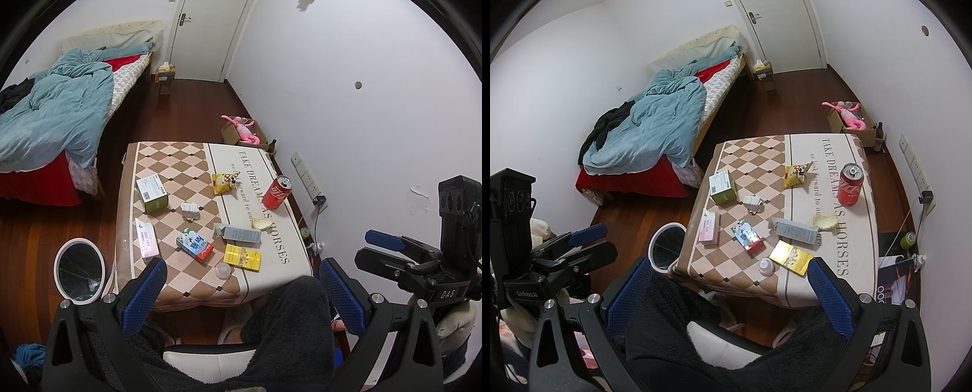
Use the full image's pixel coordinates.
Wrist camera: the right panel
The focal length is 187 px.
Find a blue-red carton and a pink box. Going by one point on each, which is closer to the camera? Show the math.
Blue-red carton: pixel (747, 237), depth: about 46.8 cm
Pink box: pixel (709, 230), depth: about 52.5 cm
Compare the depths: 46.8 < 52.5
Closer: blue-red carton
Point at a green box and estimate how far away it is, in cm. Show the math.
Location: (722, 190)
Opposite edges: (718, 171), (725, 203)
Span in the image = sqrt((725 - 718)^2 + (203 - 171)^2) = 33 px
Real span: about 10.6 cm
Depth = focal length * real span / span in the image = 187 * 10.6 / 33 = 60.1 cm
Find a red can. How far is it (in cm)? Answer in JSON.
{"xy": [850, 184], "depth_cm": 36.4}
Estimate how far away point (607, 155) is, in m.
1.085
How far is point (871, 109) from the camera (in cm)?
94.0
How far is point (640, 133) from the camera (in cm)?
100.1
